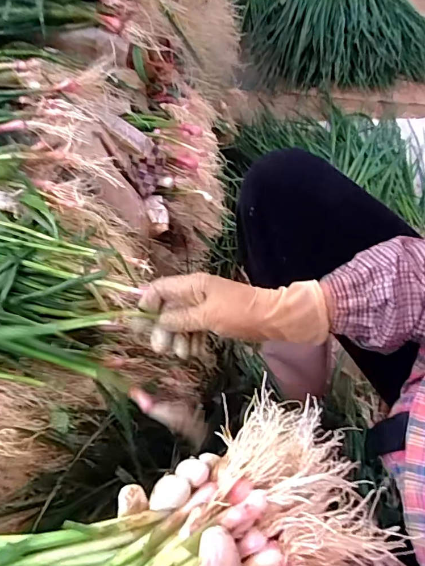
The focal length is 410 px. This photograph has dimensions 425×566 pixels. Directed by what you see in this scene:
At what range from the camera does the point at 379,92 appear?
3.807ft

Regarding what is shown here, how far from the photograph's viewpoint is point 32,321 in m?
0.445

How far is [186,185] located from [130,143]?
0.324ft

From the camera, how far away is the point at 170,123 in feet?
2.028

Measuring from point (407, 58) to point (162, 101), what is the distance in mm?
868

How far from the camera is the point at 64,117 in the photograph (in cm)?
53.5

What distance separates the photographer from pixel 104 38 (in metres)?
0.553

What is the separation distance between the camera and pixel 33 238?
0.463 meters

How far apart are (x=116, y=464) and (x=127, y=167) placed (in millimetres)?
372

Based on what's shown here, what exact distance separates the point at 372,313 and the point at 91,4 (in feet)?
1.708

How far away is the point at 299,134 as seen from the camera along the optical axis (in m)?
1.002

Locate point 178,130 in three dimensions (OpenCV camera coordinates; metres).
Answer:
(-0.048, -0.234, 0.613)

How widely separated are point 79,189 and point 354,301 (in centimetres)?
35.8

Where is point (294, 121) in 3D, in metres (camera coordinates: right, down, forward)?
(0.224, -0.437, 1.058)

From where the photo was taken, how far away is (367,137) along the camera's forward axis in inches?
39.84

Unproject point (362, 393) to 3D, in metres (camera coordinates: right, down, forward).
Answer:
(0.293, 0.208, 0.781)

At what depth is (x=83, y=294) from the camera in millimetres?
466

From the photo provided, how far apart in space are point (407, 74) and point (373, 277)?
1067 millimetres
